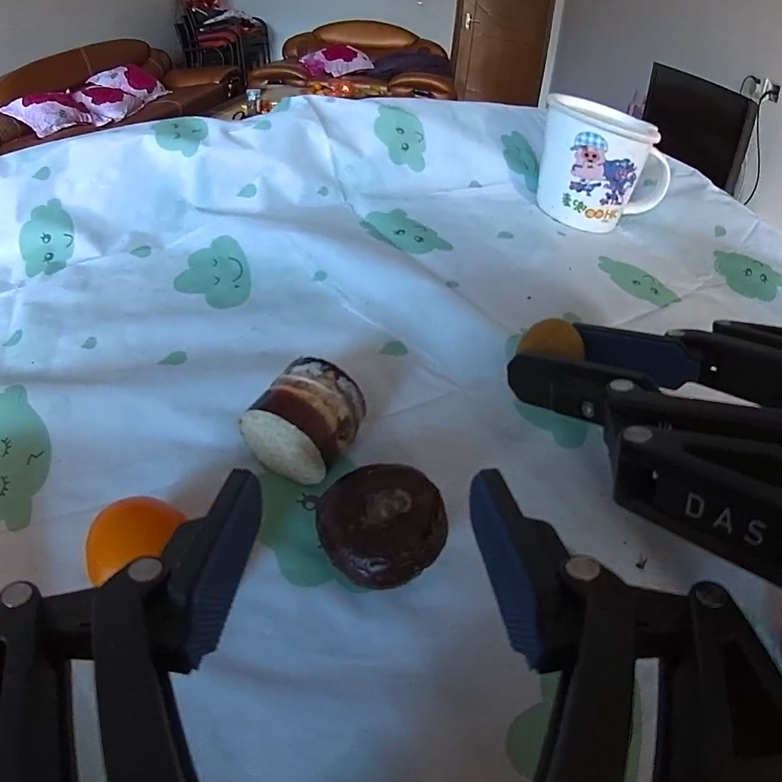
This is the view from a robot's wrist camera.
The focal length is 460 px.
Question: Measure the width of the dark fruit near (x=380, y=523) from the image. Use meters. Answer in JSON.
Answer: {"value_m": 0.036}

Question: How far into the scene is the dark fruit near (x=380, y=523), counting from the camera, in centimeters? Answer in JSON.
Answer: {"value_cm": 12.2}

